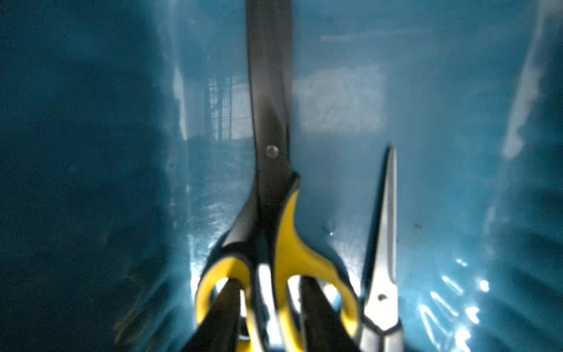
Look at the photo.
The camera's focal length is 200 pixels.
Input: Report the horizontal and vertical correction that brings the gripper in line with the yellow-and-black scissors at pixel (x=262, y=224). Measure in cm. No need to be exact. Positive means right and down.
Output: -1, -3
